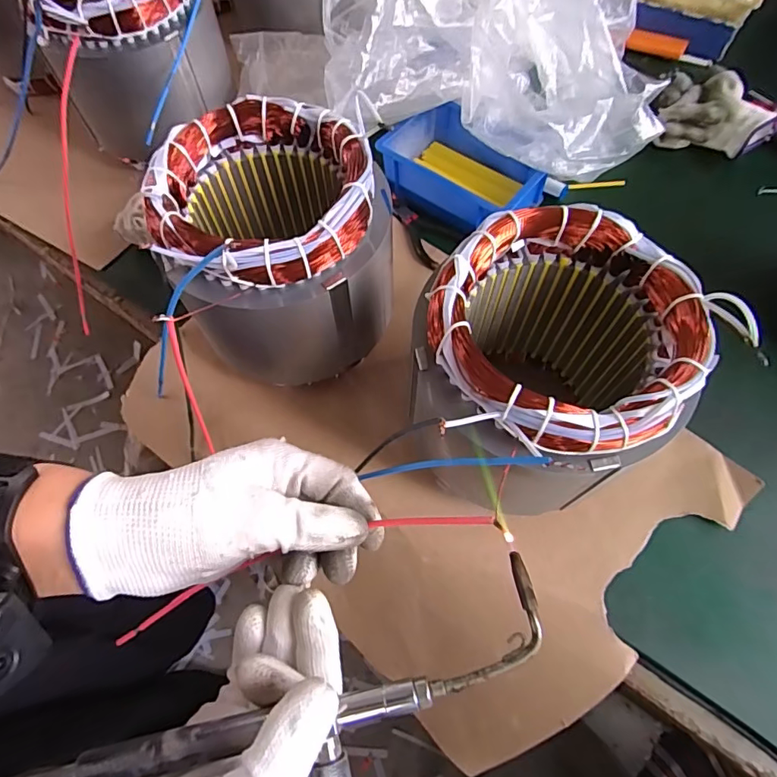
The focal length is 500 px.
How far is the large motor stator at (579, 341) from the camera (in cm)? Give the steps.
Opposite edges: (560, 206), (560, 510)
Real size ≈ 19.5 cm
Size in pixels = 510 - 206 = 304 px
Distance = focal length · real size / size in pixels = 500 · 19.5 / 304 = 32.1 cm
